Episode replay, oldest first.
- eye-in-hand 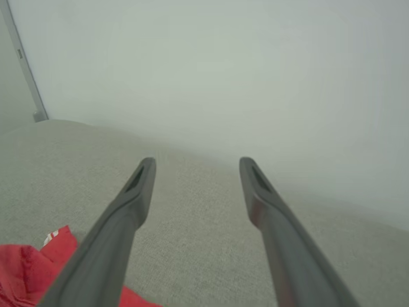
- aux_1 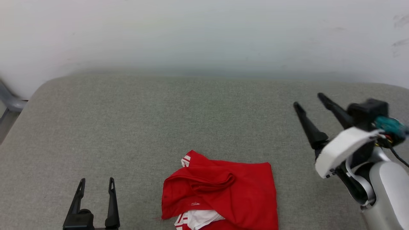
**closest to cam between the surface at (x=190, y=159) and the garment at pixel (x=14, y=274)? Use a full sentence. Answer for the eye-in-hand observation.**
In the depth comparison of the surface at (x=190, y=159) and the garment at pixel (x=14, y=274), the closer one is the garment at pixel (x=14, y=274).

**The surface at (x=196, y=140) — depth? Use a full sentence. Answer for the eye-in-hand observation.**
The scene depth at the surface at (x=196, y=140) is 68.9 cm.

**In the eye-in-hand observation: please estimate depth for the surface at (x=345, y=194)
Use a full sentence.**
The surface at (x=345, y=194) sits 56.9 cm from the camera.

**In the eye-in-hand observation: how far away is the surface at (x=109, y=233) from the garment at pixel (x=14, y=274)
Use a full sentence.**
Taking depth into account, the garment at pixel (x=14, y=274) and the surface at (x=109, y=233) are 27.0 cm apart.

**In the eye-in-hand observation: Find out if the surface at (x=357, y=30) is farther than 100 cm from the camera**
No

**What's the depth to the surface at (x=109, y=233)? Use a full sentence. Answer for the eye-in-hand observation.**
In camera coordinates, the surface at (x=109, y=233) has a depth of 6.6 cm.

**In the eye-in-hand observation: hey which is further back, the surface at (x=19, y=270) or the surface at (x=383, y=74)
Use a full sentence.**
For the surface at (x=19, y=270) versus the surface at (x=383, y=74), the deeper object is the surface at (x=383, y=74).

